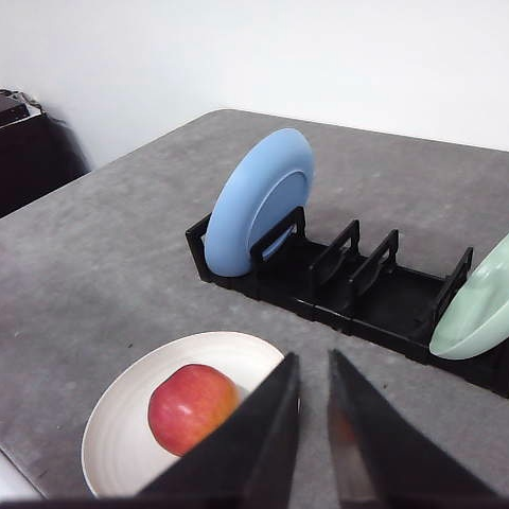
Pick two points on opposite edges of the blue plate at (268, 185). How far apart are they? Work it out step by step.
Physical size ≈ 18.3 cm
Edges: (206, 261), (306, 142)
Size in pixels = √((306 − 206)² + (261 − 142)²) = 155 px
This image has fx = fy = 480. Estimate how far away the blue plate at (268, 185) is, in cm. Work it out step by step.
Depth = focal length × physical size ÷ size in pixels = 480 × 18.3 ÷ 155 = 56.7 cm
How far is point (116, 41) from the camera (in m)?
1.283
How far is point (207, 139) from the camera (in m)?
1.035
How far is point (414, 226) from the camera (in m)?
0.682
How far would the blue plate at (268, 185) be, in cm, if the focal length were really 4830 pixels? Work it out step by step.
Depth = focal length × physical size ÷ size in pixels = 4830 × 18.3 ÷ 155 = 570.3 cm
